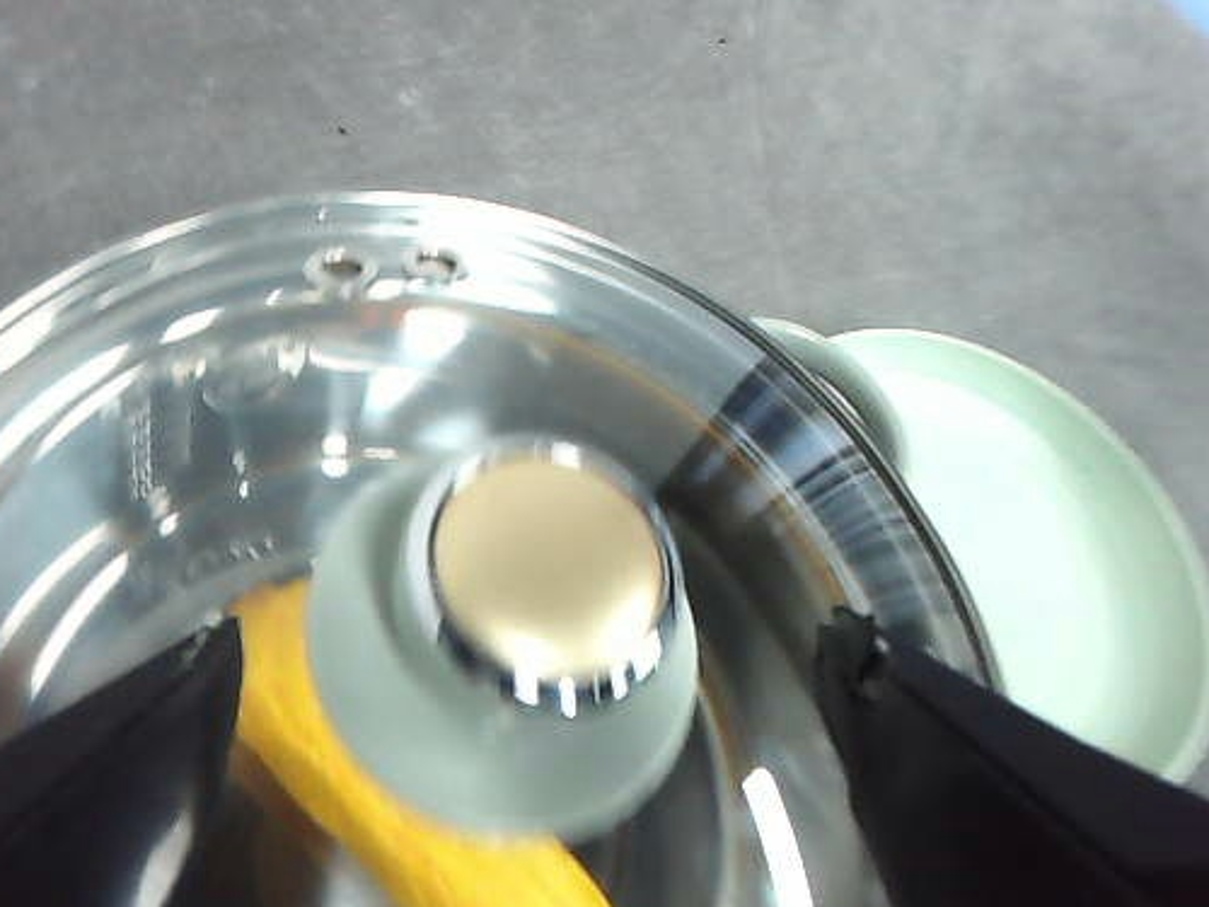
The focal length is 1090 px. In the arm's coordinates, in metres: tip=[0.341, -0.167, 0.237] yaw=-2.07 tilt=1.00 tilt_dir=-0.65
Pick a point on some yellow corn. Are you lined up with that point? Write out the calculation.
Yellow corn: pixel (446, 864)
Going straight down, the gripper lands at: (449, 798)
Gap right in the picture ≈ 0.012 m
Gap up in the picture ≈ 0.010 m, ignoring height (the point only appears below the landing spot because of the viewpoint)
Picture right, in the arm's axes = (cos(yaw), sin(yaw)) = (cos(-2.07), sin(-2.07)) = (-0.479, -0.878)
Picture up, in the arm's axes = (-sin(yaw), cos(yaw)) = (0.878, -0.479)
Move = gap right × picture right + gap up × picture up = 0.012 × (-0.479, -0.878) + 0.010 × (0.878, -0.479) = (0.003, -0.015) m
New position = tip + move = (0.341, -0.167) + (0.003, -0.015) = (0.344, -0.182) m
Distance to move = √(0.003² + (-0.015)²) = 0.015 m
Lined up (within 0.02 m)? 0.015 < 0.02, so yes
